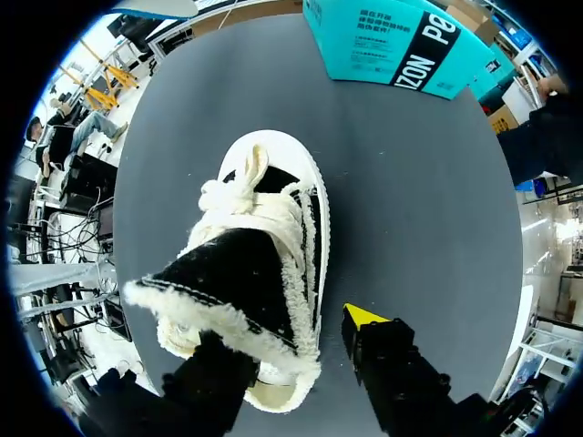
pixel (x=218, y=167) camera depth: 0.186 meters
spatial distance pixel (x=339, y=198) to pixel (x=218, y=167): 0.134 meters
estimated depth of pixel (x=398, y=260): 0.178 meters
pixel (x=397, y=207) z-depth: 0.182 meters
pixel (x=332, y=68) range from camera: 0.178 meters
